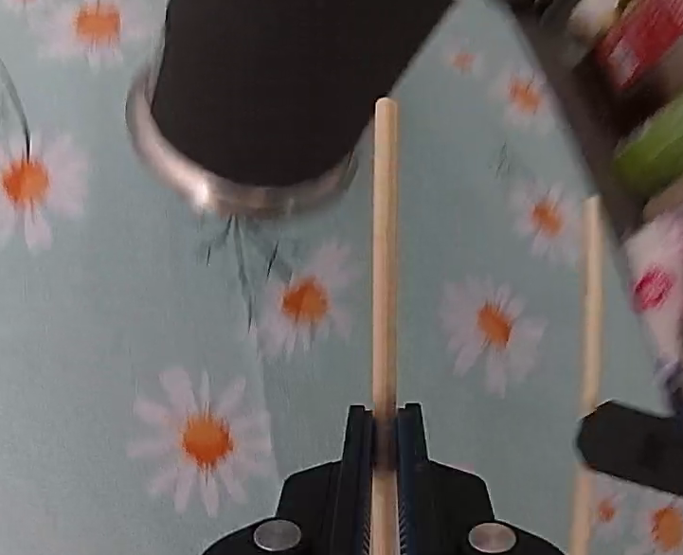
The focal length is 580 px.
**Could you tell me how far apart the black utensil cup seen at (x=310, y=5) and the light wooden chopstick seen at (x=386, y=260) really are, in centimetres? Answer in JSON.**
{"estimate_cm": 9.6}

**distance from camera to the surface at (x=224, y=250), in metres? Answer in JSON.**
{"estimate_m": 0.250}

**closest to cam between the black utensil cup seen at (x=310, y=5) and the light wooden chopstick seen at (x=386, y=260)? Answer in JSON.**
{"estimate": "light wooden chopstick"}

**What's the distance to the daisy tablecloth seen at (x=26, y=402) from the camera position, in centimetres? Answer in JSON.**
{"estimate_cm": 18.8}

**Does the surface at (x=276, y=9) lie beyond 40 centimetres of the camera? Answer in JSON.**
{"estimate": false}

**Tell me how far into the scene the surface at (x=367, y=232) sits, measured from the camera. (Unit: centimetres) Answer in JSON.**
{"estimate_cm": 28.5}

